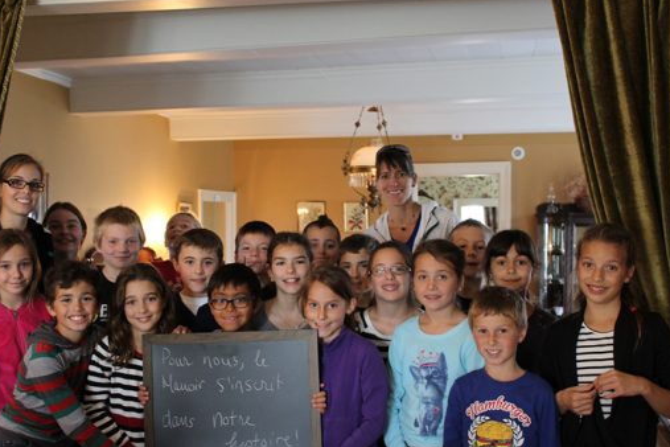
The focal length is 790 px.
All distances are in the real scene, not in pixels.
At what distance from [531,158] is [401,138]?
1.54m

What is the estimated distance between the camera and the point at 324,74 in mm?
5796

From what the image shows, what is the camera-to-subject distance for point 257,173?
10241 millimetres

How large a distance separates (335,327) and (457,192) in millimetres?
7426

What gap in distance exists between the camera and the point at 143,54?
4.07m

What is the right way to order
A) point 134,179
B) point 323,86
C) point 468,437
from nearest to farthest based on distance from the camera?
point 468,437 → point 323,86 → point 134,179

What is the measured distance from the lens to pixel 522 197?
9.22 meters

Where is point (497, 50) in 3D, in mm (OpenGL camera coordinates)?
(1083, 1151, -5311)

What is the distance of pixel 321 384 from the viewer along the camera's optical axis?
2217mm

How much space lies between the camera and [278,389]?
2.19 meters

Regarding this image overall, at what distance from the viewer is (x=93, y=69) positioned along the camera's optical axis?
5746 millimetres

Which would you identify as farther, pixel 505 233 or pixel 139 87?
pixel 139 87

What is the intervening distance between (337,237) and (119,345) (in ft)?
4.03

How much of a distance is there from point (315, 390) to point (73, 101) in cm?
457

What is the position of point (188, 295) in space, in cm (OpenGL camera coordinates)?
(-52, -25, -276)

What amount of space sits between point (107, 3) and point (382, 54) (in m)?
2.86

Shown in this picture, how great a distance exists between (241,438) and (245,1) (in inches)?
57.3

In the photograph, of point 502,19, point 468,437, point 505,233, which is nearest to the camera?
point 468,437

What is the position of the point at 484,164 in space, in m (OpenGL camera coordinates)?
(1.75, 0.69, -9.30)

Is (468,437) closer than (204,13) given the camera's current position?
Yes

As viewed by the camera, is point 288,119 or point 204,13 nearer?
point 204,13

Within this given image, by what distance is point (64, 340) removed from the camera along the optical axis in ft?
7.66

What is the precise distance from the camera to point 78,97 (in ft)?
19.8
